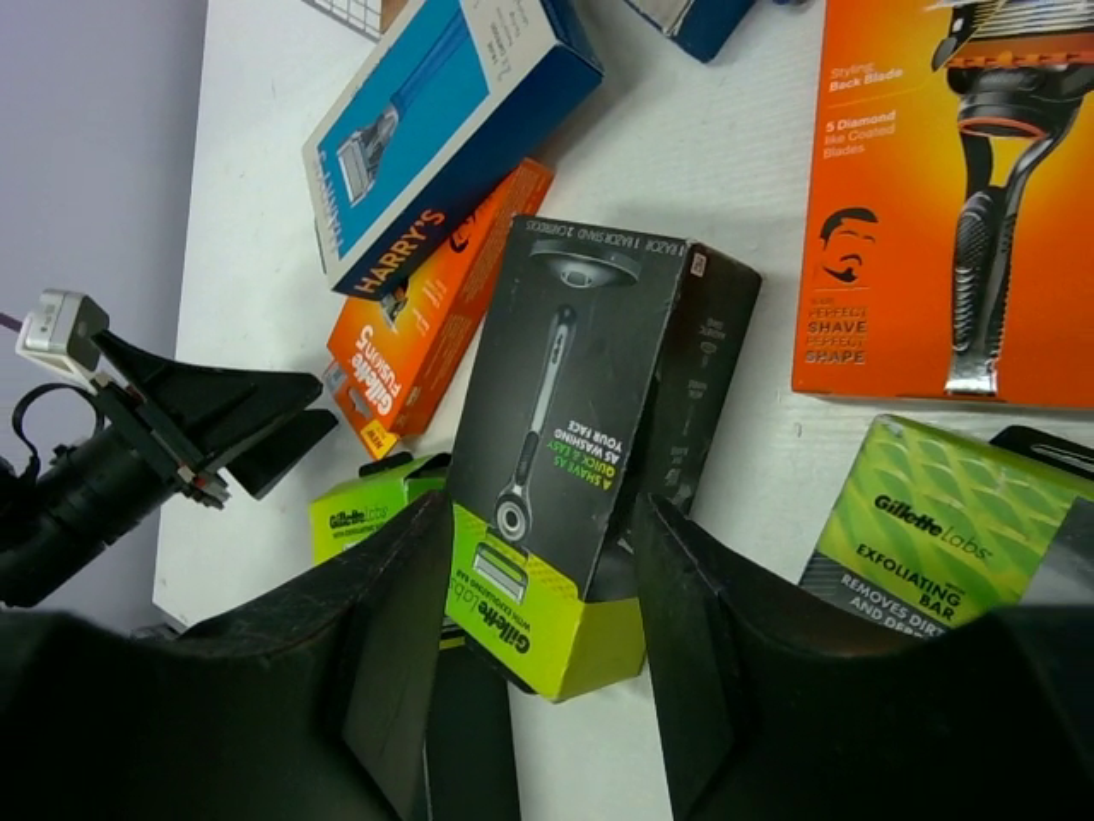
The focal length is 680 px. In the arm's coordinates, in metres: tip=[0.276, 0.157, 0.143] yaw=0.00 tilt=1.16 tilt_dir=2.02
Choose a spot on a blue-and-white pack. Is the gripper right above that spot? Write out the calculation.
Blue-and-white pack: at (469, 81)
Going straight down, the gripper lands at: (804, 489)
Error right in the image ≈ -0.130 m
Error up in the image ≈ 0.191 m
Image right, in the arm's axes = (cos(yaw), sin(yaw)) = (cos(0.00), sin(0.00)) = (1.000, 0.000)
Image up, in the arm's axes = (-sin(yaw), cos(yaw)) = (0.000, 1.000)
Move = error right * image right + error up * image up = -0.130 * (1.000, 0.000) + 0.191 * (0.000, 1.000) = (-0.130, 0.191) m
New position = tip + move = (0.276, 0.157) + (-0.130, 0.191) = (0.146, 0.348) m
Distance to move = sqrt((-0.130)^2 + 0.191^2) = 0.231 m
Lined up (within 0.02 m)? 0.231 >= 0.02, so no
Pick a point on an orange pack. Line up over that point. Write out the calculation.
Orange pack: at (947, 277)
Going straight down, the gripper lands at: (804, 489)
Error right in the image ≈ 0.056 m
Error up in the image ≈ 0.064 m
Image right, in the arm's axes = (cos(yaw), sin(yaw)) = (cos(0.00), sin(0.00)) = (1.000, 0.000)
Image up, in the arm's axes = (-sin(yaw), cos(yaw)) = (0.000, 1.000)
Move = error right * image right + error up * image up = 0.056 * (1.000, 0.000) + 0.064 * (0.000, 1.000) = (0.056, 0.064) m
New position = tip + move = (0.276, 0.157) + (0.056, 0.064) = (0.332, 0.221) m
Distance to move = sqrt(0.056^2 + 0.064^2) = 0.085 m
Lined up to begin with (within 0.02 m)? 0.085 >= 0.02, so no
